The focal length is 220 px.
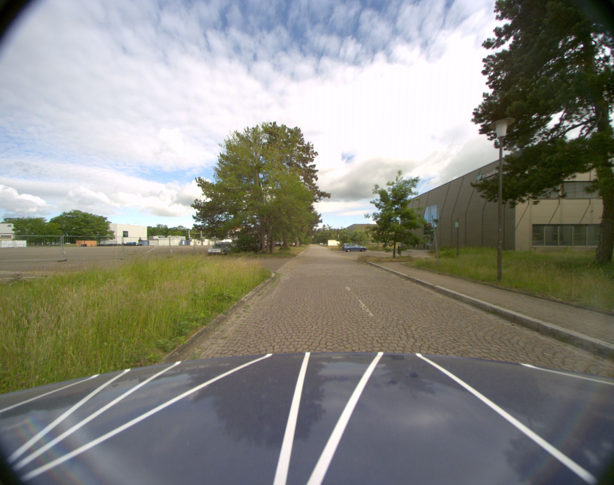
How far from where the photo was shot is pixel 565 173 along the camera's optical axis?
7.78m

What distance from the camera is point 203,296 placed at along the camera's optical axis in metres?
4.81

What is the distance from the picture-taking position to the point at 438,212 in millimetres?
33368

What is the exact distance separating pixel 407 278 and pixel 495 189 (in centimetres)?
699

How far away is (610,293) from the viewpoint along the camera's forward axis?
568 cm

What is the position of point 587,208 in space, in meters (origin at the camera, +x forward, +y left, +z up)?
(20.26, -26.25, 3.42)

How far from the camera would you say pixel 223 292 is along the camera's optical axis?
6.01m

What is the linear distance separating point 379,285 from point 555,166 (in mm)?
7737

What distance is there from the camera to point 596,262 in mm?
10684

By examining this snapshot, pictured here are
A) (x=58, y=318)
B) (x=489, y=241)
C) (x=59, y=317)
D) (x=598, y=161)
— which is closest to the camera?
(x=58, y=318)

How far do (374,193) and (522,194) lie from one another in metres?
10.4

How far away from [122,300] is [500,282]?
1034cm

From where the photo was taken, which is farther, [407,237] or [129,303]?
[407,237]

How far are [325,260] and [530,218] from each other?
19786mm

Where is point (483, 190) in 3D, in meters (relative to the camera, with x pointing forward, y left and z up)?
(12.06, -9.82, 3.04)

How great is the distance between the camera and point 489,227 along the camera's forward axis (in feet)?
77.6

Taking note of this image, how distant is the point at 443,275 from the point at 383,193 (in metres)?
10.3

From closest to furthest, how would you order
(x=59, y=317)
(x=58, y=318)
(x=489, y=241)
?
(x=58, y=318)
(x=59, y=317)
(x=489, y=241)

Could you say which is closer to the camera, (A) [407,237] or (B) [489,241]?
(A) [407,237]

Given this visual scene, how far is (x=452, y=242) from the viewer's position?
98.1ft

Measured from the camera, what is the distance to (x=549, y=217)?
20.3 meters

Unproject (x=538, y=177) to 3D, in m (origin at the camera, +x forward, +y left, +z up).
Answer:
(8.78, -9.39, 2.76)
